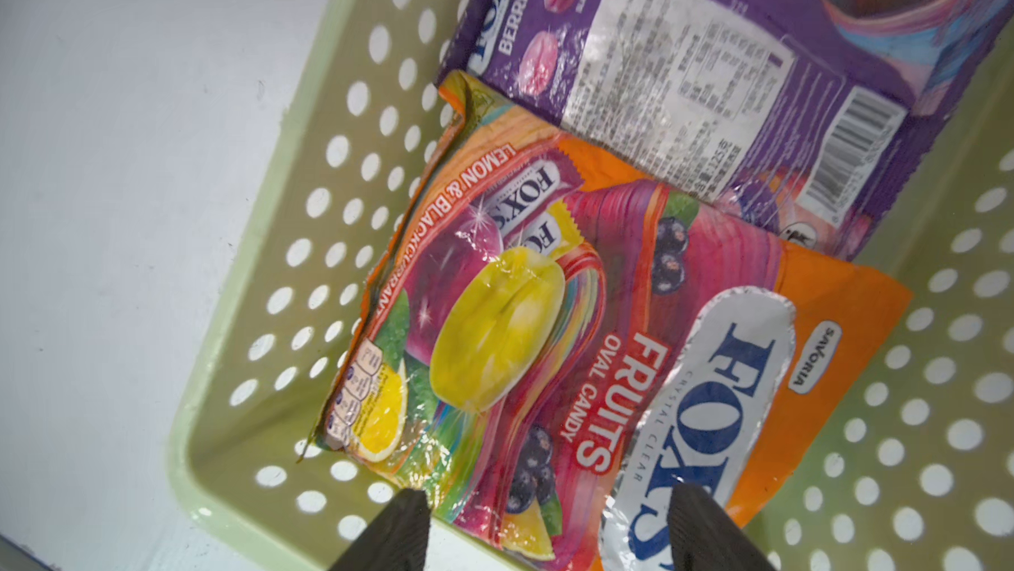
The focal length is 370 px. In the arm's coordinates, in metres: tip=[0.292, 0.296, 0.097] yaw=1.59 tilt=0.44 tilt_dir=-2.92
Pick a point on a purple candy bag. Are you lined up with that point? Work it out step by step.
Purple candy bag: pixel (761, 61)
Going straight down, the gripper lands at: (550, 438)
Offset right in the picture ≈ 0.064 m
Offset up in the picture ≈ 0.116 m
Picture right, in the arm's axes = (cos(yaw), sin(yaw)) = (cos(1.59), sin(1.59)) = (-0.019, 1.000)
Picture up, in the arm's axes = (-sin(yaw), cos(yaw)) = (-1.000, -0.019)
Move = offset right × picture right + offset up × picture up = 0.064 × (-0.019, 1.000) + 0.116 × (-1.000, -0.019) = (-0.117, 0.062) m
Goal = tip + move = (0.292, 0.296) + (-0.117, 0.062) = (0.175, 0.358) m
Length of the move = √((-0.117)² + 0.062²) = 0.132 m
Lined up (within 0.02 m)? 0.132 ≥ 0.02, so no
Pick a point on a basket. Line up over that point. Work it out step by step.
Basket: pixel (903, 508)
Going straight down, the gripper lands at: (550, 438)
Offset right in the picture ≈ 0.104 m
Offset up in the picture ≈ -0.011 m
Picture right, in the arm's axes = (cos(yaw), sin(yaw)) = (cos(1.59), sin(1.59)) = (-0.019, 1.000)
Picture up, in the arm's axes = (-sin(yaw), cos(yaw)) = (-1.000, -0.019)
Move = offset right × picture right + offset up × picture up = 0.104 × (-0.019, 1.000) + (-0.011) × (-1.000, -0.019) = (0.009, 0.104) m
Goal = tip + move = (0.292, 0.296) + (0.009, 0.104) = (0.301, 0.400) m
Length of the move = √(0.009² + 0.104²) = 0.104 m
Lined up before the move (within 0.02 m)? 0.104 ≥ 0.02, so no
